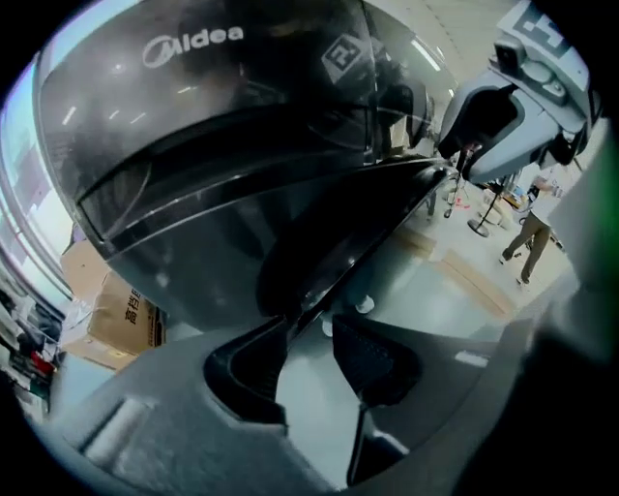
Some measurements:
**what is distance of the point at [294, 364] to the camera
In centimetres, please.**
52.4 centimetres.

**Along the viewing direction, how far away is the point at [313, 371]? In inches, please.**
19.9 inches.

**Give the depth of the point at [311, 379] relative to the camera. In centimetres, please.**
48.5 centimetres.

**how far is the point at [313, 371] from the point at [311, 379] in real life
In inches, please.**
1.4 inches.

